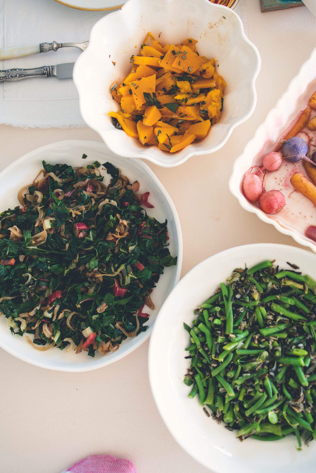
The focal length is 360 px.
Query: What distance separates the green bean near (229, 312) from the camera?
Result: 0.420 m
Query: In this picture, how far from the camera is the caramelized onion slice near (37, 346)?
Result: 0.482 m
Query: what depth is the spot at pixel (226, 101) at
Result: 0.434 m
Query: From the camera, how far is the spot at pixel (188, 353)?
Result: 0.449 m
